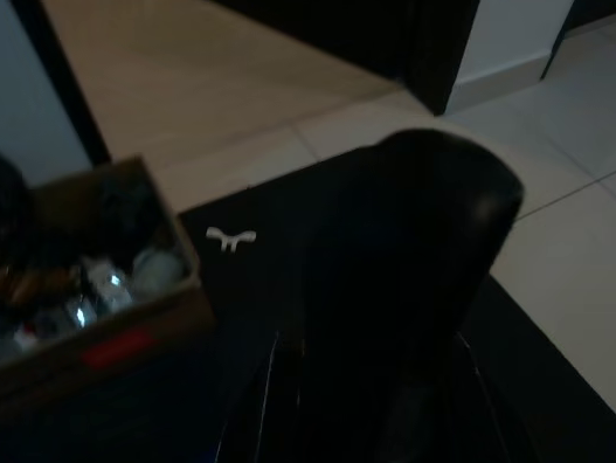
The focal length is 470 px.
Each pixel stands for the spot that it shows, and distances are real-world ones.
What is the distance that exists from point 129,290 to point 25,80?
370mm

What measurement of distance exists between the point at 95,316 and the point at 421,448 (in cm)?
83.8

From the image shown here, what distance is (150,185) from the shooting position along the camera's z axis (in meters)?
0.90

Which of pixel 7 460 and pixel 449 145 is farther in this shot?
pixel 7 460

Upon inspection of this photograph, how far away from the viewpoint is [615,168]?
113.4cm

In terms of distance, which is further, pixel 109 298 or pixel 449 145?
pixel 109 298

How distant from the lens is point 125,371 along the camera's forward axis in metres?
0.83

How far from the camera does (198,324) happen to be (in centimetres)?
84.2

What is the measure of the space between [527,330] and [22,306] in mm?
834

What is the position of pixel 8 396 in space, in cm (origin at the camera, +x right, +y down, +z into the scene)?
(-45.7, 25.3, 72.5)

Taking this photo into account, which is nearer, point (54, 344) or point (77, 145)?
point (54, 344)

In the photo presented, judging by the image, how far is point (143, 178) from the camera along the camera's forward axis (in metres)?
0.91

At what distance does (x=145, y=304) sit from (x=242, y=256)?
282 mm

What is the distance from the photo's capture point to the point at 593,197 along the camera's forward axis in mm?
1068

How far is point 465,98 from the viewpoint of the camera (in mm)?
1256

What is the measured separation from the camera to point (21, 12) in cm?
68.6

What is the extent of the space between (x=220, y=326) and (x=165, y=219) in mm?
236

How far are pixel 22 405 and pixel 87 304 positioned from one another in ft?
0.59

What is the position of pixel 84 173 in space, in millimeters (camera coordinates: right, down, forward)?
(-415, -108, 888)

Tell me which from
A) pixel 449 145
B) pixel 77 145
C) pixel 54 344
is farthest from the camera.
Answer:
pixel 77 145

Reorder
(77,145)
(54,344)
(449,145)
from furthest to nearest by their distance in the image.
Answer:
(77,145)
(54,344)
(449,145)

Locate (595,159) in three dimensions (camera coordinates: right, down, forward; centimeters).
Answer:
(71.9, -18.0, 115.6)

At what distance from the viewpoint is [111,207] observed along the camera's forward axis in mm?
891
